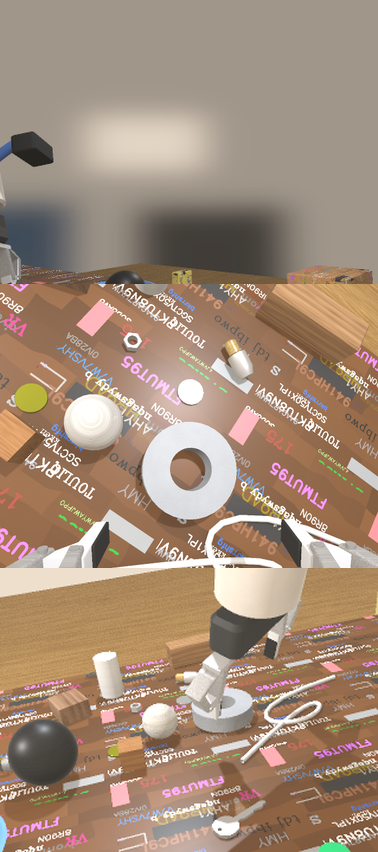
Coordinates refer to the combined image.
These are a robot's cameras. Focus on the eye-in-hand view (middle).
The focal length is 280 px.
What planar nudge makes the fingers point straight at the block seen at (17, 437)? 5 inches to the left, then 2 inches up
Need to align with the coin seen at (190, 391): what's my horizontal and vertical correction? 0 inches to the left, then 3 inches up
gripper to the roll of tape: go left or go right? right
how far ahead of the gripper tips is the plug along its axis about 3 inches
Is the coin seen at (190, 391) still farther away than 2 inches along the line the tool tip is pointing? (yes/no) yes
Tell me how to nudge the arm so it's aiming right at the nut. 2 inches to the left, then 5 inches up
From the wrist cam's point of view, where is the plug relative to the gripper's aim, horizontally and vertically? 2 inches to the right, then 4 inches up
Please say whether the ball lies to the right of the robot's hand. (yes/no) no
